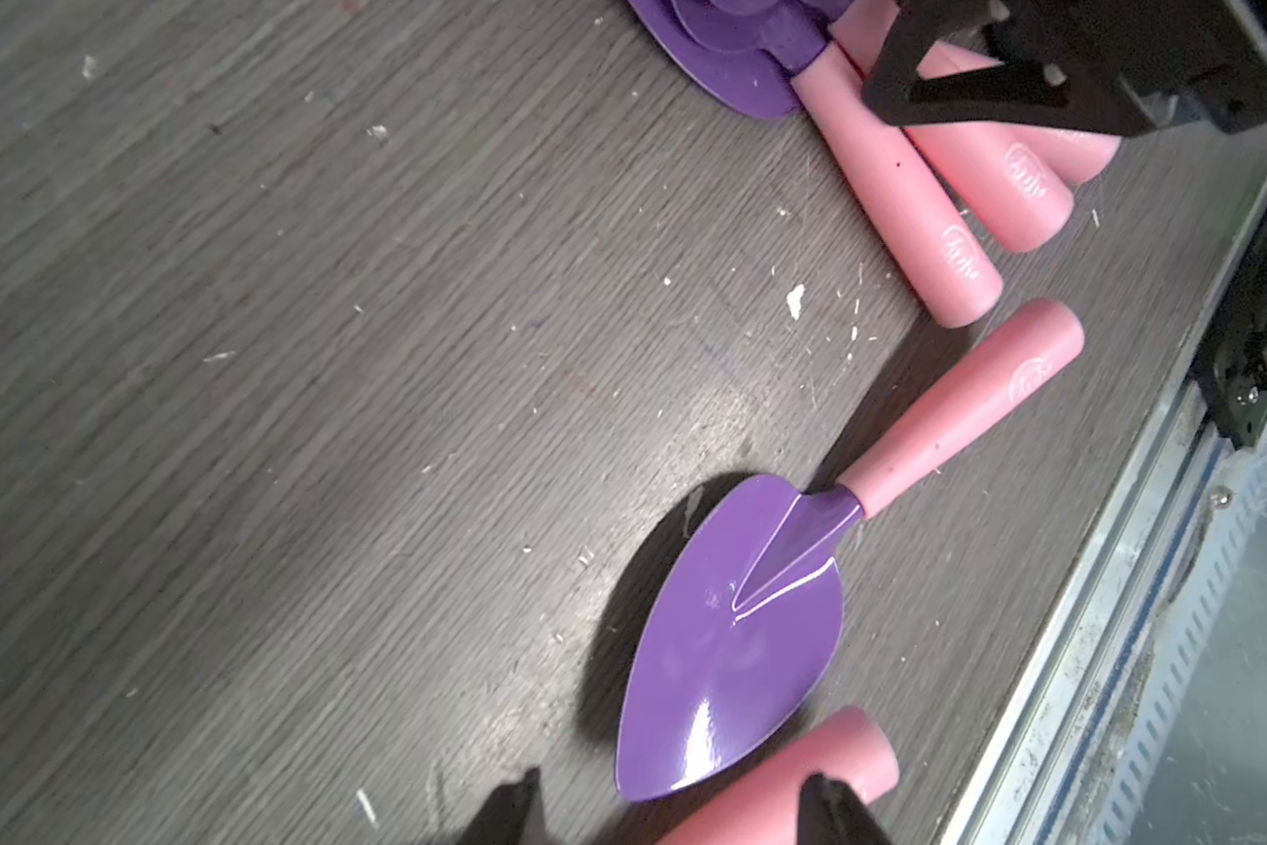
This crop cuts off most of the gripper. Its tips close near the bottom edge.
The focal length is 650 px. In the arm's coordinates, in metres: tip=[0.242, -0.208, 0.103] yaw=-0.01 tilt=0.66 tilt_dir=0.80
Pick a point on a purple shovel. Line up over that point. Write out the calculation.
Purple shovel: pixel (742, 635)
Where the gripper would land: (500, 652)
Error right in the image ≈ 0.078 m
Error up in the image ≈ -0.005 m, ignoring height (the point only appears above the landing spot because of the viewpoint)
Image right, in the arm's axes = (cos(yaw), sin(yaw)) = (cos(-0.01), sin(-0.01)) = (1.000, -0.010)
Image up, in the arm's axes = (-sin(yaw), cos(yaw)) = (0.010, 1.000)
Move = error right × image right + error up × image up = 0.078 × (1.000, -0.010) + (-0.005) × (0.010, 1.000) = (0.078, -0.006) m
New position = tip + move = (0.242, -0.208) + (0.078, -0.006) = (0.320, -0.214) m
Length of the move = √(0.078² + (-0.006)²) = 0.078 m
Already lined up (within 0.02 m)? 0.078 ≥ 0.02, so no
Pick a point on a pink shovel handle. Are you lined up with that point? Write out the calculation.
Pink shovel handle: pixel (1034, 343)
Where the gripper would land: (500, 652)
Error right in the image ≈ 0.177 m
Error up in the image ≈ 0.085 m
Image right, in the arm's axes = (cos(yaw), sin(yaw)) = (cos(-0.01), sin(-0.01)) = (1.000, -0.010)
Image up, in the arm's axes = (-sin(yaw), cos(yaw)) = (0.010, 1.000)
Move = error right × image right + error up × image up = 0.177 × (1.000, -0.010) + 0.085 × (0.010, 1.000) = (0.178, 0.083) m
New position = tip + move = (0.242, -0.208) + (0.178, 0.083) = (0.420, -0.125) m
Length of the move = √(0.178² + 0.083²) = 0.196 m
Lined up (within 0.02 m)? 0.196 ≥ 0.02, so no
